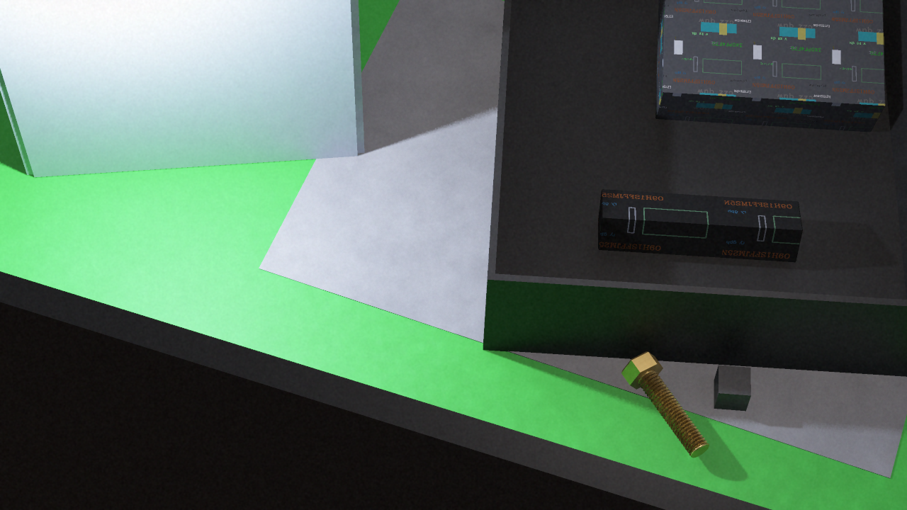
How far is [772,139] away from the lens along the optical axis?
5.636 feet

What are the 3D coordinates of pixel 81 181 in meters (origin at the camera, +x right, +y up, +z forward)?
(-0.361, 0.071, 1.678)

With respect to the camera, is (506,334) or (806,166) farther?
(806,166)

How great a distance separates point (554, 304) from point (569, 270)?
0.406 feet

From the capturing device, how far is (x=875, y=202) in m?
1.678

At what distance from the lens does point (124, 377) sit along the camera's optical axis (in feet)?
3.532

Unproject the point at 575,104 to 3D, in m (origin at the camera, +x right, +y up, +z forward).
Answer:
(0.123, 0.152, 1.738)

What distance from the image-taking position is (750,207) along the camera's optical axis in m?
1.620

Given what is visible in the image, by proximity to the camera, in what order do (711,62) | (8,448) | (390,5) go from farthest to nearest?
(390,5)
(711,62)
(8,448)

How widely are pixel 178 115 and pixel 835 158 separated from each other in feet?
2.107

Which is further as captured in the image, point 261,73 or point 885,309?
point 261,73

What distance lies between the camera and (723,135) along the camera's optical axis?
1.720m

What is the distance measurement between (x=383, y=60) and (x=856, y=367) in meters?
0.568

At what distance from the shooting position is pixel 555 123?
1724 mm

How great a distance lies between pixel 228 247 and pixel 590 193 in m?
0.353

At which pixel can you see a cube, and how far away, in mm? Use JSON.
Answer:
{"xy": [732, 387], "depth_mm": 1531}

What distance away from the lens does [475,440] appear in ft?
3.286

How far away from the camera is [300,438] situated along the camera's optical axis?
1.064 m
